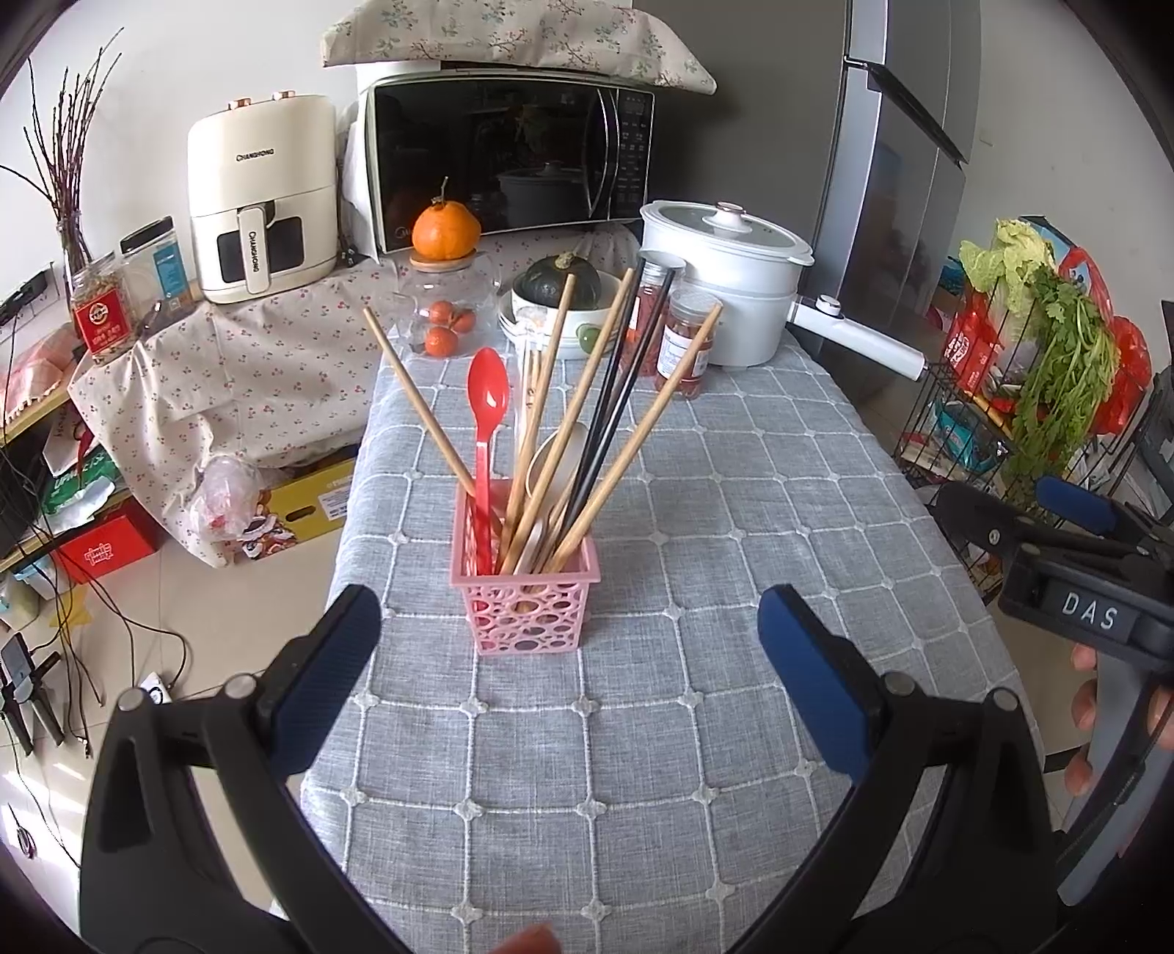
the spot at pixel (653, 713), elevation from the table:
0 cm
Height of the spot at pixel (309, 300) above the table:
7 cm
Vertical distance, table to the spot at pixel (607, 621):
0 cm
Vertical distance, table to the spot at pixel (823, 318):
10 cm
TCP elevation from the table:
18 cm
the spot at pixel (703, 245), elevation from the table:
17 cm
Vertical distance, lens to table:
29 cm
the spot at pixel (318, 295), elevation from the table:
7 cm
